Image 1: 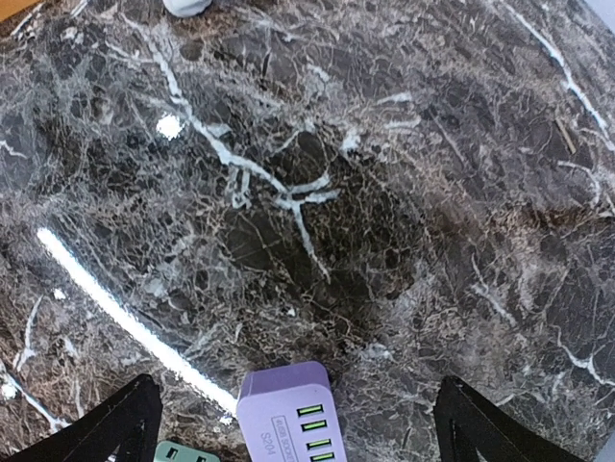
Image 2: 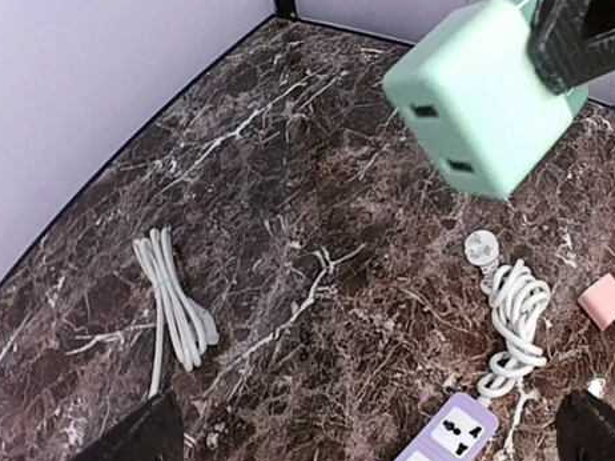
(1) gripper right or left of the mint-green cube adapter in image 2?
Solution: left
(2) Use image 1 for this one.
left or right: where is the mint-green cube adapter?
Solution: left
